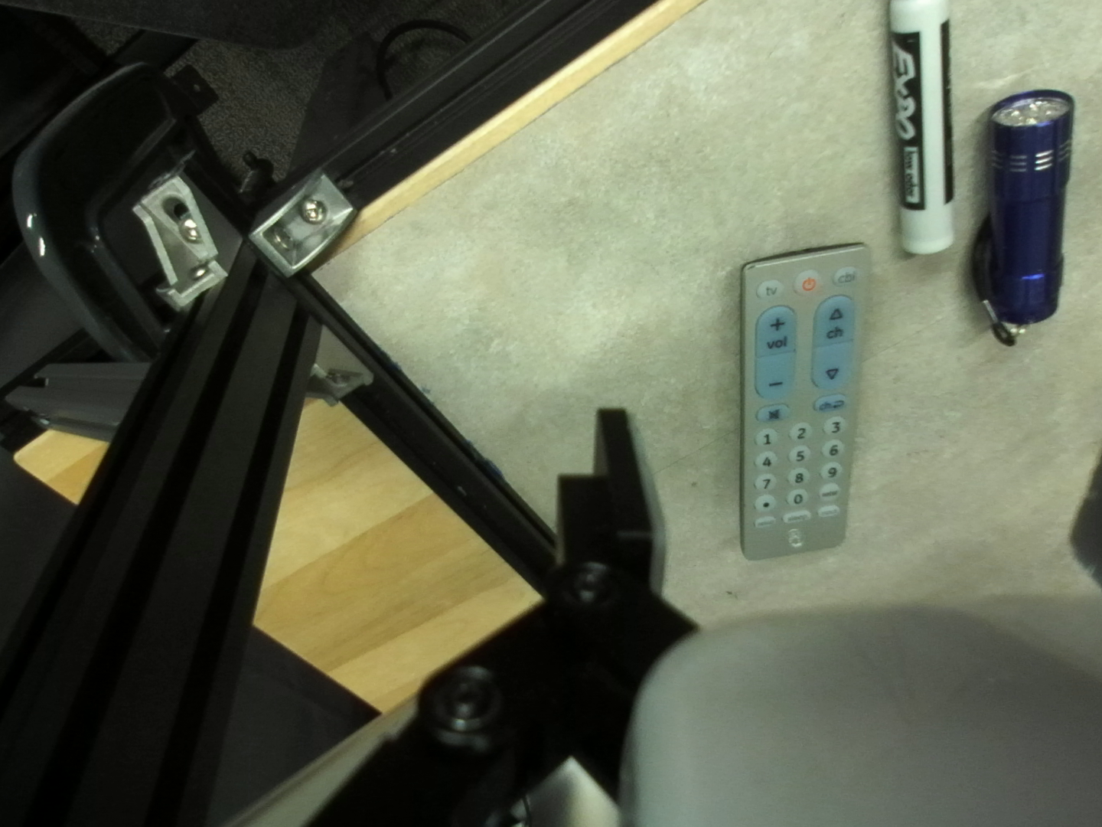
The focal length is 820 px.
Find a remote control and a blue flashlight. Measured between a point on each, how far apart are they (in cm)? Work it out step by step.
Remote control: at (803, 286), depth: about 30.8 cm
Blue flashlight: at (1017, 245), depth: about 30.6 cm
Offset in the image plane: about 8.1 cm
Depth offset = 30.8 - 30.6 = 0.2 cm
Distance = sqrt(offset in the image plane^2 + depth offset^2) = sqrt(8.1^2 + 0.2^2) = 8.1 cm
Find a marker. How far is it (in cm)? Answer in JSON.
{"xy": [925, 44], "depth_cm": 26.2}
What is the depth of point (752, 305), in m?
0.311
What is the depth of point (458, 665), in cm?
10.2
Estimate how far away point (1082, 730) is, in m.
0.068
